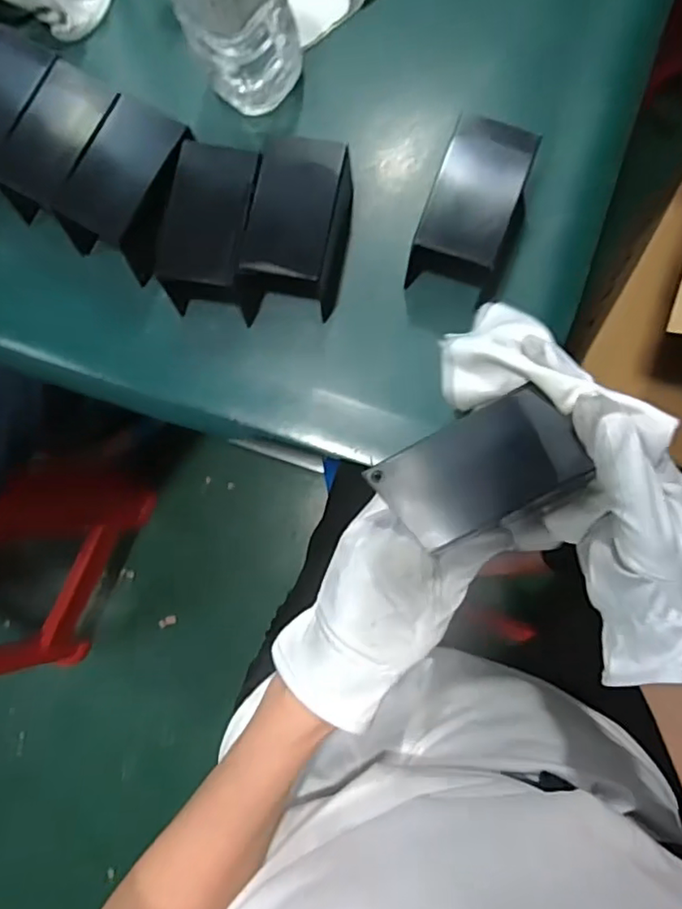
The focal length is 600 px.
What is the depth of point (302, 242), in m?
0.382
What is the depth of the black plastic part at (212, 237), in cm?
42.0
